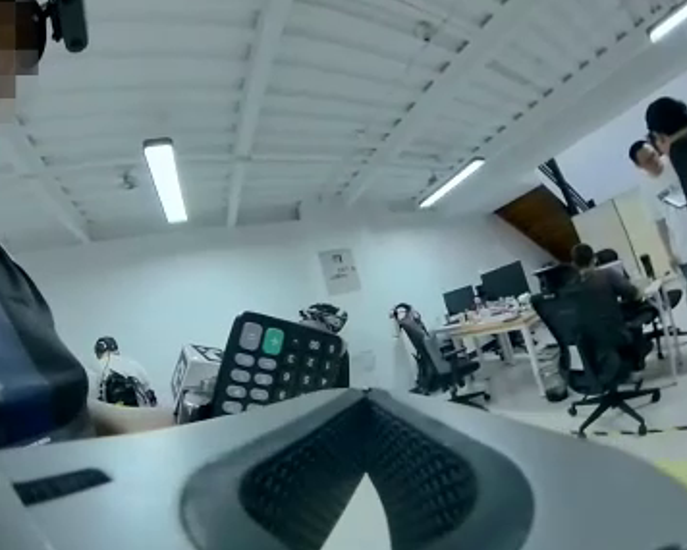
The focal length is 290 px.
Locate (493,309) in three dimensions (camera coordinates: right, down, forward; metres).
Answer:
(1.657, 0.406, 3.007)

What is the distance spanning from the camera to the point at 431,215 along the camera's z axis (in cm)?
454.0

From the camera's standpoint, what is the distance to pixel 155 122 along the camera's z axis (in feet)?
5.827

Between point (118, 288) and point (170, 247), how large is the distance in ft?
2.381

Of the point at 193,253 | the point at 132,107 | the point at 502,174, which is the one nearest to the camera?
the point at 132,107

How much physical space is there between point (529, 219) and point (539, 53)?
3.893 meters

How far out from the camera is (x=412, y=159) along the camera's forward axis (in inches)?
128.68

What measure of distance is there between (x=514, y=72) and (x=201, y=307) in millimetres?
3920

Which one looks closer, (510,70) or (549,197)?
(510,70)

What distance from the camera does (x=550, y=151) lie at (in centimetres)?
309.7

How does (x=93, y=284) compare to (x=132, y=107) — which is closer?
(x=132, y=107)

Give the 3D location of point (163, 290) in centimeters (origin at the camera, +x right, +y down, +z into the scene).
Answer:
(-196.9, 18.9, 294.4)

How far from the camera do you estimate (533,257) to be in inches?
209.22

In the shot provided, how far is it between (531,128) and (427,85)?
5.227 ft

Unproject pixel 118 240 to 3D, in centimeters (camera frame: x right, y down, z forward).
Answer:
(-255.5, -35.4, 287.4)

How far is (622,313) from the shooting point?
4.395 feet

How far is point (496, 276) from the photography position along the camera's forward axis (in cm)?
310.1

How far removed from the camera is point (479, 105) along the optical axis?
2.456m

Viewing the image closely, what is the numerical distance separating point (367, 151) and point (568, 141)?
260.5cm

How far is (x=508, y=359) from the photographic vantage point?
134.49 inches

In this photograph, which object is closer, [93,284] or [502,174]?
[93,284]

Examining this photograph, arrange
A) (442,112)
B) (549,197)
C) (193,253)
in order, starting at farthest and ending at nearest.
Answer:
(549,197) > (193,253) > (442,112)

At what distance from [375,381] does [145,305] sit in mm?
2736
